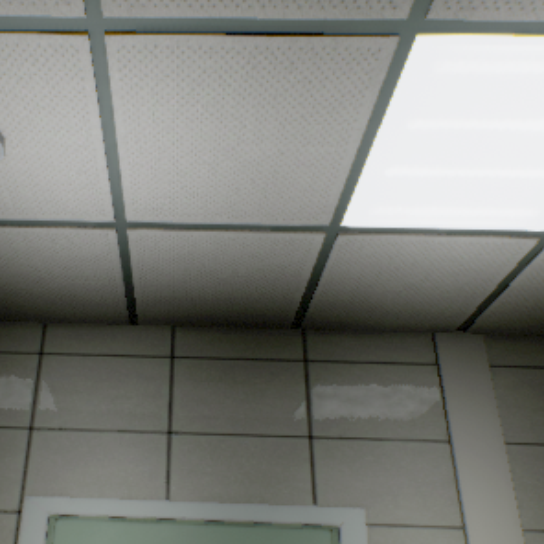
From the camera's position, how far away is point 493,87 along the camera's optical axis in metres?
2.36

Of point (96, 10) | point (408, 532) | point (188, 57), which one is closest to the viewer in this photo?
point (96, 10)

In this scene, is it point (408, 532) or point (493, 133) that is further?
point (408, 532)

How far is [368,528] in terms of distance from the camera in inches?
124

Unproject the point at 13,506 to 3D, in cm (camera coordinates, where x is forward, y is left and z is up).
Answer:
(288, 141, -128)

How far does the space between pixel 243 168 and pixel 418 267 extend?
117 centimetres

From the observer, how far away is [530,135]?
2563 millimetres

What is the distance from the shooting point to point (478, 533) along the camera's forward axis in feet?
10.5

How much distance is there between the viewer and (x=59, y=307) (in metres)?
3.37

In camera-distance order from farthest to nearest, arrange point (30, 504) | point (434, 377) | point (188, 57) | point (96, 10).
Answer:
point (434, 377)
point (30, 504)
point (188, 57)
point (96, 10)

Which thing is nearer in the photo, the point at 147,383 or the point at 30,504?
the point at 30,504

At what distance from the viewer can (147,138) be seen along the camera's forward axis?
7.83ft

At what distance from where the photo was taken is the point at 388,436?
3.46m

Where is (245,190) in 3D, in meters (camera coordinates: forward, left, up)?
(2.67, 0.14, 0.33)

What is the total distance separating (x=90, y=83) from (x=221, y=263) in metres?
1.20

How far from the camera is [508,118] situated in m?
2.48

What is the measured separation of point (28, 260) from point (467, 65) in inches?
82.7

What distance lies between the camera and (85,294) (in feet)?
10.7

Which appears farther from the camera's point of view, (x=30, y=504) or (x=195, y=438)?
(x=195, y=438)

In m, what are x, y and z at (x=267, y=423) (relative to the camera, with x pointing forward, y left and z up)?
(3.39, 0.03, -0.89)

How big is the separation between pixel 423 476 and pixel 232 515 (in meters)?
1.10

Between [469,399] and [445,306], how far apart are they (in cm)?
58

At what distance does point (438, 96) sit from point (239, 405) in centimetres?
190
